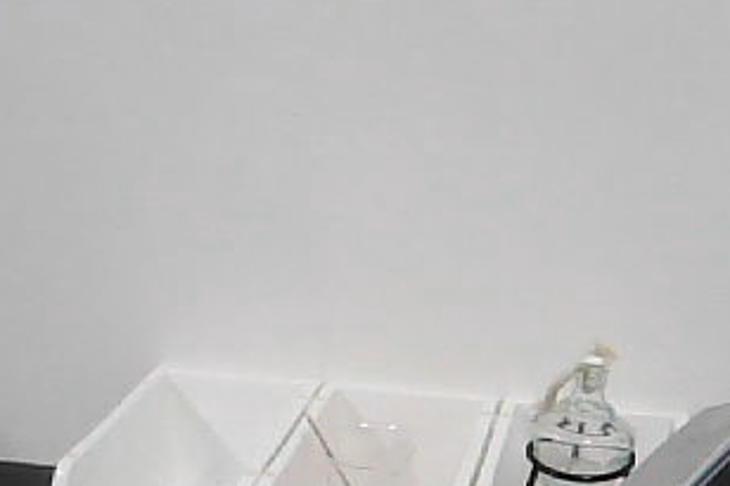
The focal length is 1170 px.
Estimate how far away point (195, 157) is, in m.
0.975
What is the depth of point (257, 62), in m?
0.928
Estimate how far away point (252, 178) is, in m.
0.973
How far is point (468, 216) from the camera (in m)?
0.946
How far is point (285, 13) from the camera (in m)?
0.912
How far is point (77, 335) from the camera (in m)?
1.068
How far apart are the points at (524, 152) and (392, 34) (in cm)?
13.7
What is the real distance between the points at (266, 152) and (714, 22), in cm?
36.6
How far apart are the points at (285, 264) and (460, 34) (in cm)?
24.3
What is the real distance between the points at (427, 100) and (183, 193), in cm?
22.8
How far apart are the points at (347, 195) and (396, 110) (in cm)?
8.3
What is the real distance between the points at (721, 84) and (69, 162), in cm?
54.7
